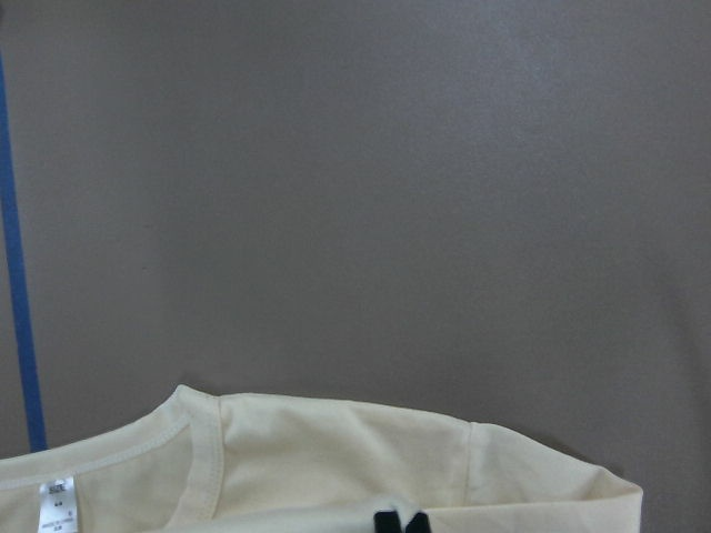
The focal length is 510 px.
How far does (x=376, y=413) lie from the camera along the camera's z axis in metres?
0.226

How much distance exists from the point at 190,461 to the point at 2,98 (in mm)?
228

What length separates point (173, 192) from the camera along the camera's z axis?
0.861 ft

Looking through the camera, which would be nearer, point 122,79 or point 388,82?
point 388,82

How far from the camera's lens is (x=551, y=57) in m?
0.233

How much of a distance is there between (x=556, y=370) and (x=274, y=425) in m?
0.127

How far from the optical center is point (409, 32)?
0.810ft

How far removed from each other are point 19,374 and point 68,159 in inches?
4.60

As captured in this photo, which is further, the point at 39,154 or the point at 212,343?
the point at 39,154

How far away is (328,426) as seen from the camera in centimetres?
23.0

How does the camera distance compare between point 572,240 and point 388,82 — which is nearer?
point 572,240

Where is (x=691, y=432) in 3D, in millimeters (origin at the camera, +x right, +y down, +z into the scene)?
(135, 68, 207)

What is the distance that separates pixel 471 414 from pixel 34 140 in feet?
0.885

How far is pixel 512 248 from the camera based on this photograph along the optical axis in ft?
0.746

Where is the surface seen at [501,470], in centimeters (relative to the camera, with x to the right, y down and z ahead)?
(6.0, 8.6, 21.4)

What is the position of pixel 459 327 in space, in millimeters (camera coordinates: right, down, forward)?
(45, 28, 228)

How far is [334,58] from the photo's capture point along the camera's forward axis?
0.830 feet

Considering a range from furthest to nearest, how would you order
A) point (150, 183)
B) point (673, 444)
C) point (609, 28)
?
1. point (150, 183)
2. point (609, 28)
3. point (673, 444)

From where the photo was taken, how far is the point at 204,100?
264 millimetres

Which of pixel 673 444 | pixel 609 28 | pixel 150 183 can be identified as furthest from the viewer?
pixel 150 183

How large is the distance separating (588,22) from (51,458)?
1.086ft

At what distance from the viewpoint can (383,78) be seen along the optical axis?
0.247 metres

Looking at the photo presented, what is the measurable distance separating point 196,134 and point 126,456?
16.3cm
